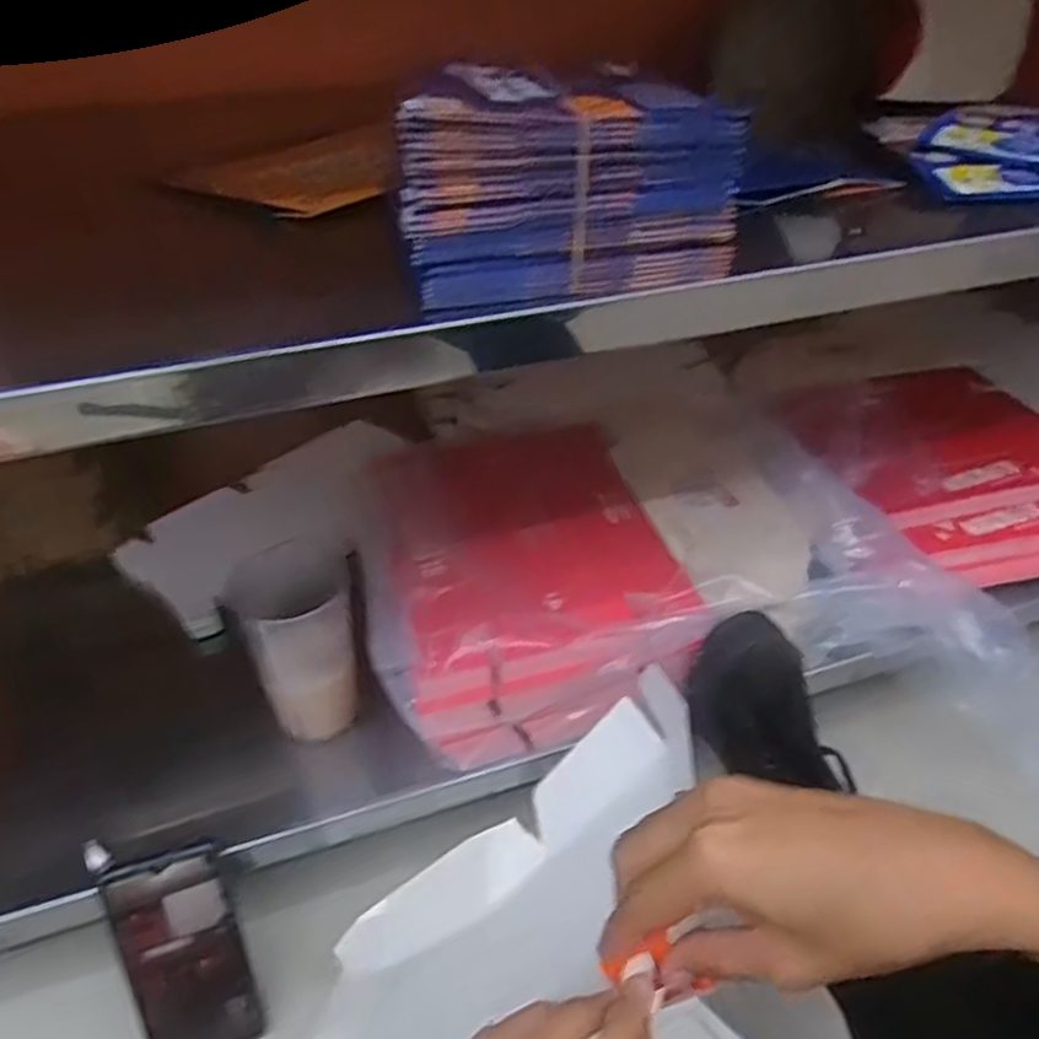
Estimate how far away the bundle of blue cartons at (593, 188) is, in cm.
42.8
